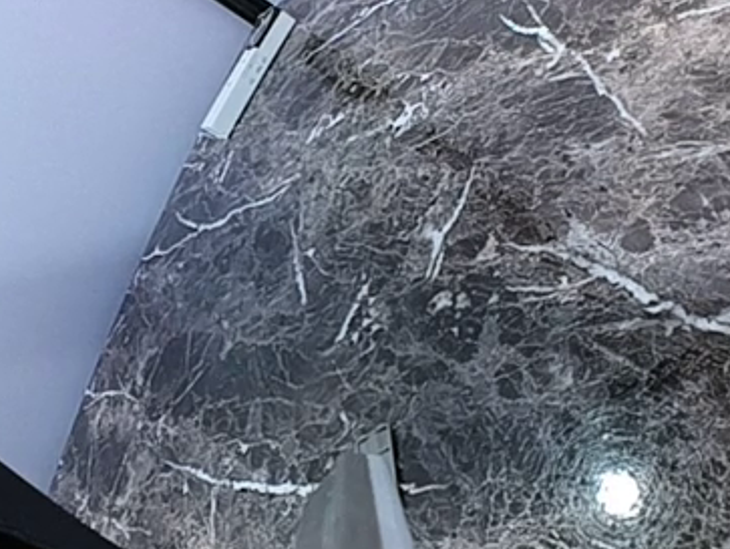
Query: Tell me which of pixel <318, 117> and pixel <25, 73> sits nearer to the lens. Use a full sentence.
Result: In the depth comparison of pixel <318, 117> and pixel <25, 73>, the closer one is pixel <318, 117>.
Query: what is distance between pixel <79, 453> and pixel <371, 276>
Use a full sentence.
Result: A straight line from pixel <79, 453> to pixel <371, 276> would be 42.0 cm long.
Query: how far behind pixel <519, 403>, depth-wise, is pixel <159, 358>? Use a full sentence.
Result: The depth of pixel <159, 358> exceeds that of pixel <519, 403> by 30.2 cm.
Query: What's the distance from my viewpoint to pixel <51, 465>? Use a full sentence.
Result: The distance from the camera to pixel <51, 465> is 71.3 cm.
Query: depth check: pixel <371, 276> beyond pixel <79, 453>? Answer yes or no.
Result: No.
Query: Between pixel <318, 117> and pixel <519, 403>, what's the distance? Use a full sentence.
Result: The actual distance between pixel <318, 117> and pixel <519, 403> is close to 34.7 cm.
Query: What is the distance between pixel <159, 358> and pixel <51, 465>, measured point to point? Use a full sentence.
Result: The straight-line distance between pixel <159, 358> and pixel <51, 465> is 25.9 cm.
